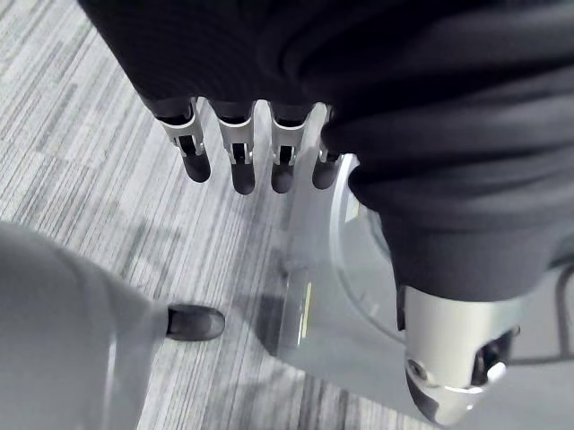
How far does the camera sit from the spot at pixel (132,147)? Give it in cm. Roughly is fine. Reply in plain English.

The distance from the camera to the spot at pixel (132,147) is 58 centimeters.

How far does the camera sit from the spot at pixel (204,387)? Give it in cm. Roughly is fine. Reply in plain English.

The distance from the camera to the spot at pixel (204,387) is 50 centimeters.

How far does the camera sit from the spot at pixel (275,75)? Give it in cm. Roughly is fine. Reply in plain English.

The distance from the camera to the spot at pixel (275,75) is 6 centimeters.

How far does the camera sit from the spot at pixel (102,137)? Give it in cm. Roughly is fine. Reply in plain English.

The distance from the camera to the spot at pixel (102,137) is 57 centimeters.

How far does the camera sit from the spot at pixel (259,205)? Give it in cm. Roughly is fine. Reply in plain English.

The distance from the camera to the spot at pixel (259,205) is 63 centimeters.

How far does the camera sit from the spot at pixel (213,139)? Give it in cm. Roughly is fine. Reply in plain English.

The distance from the camera to the spot at pixel (213,139) is 64 centimeters.

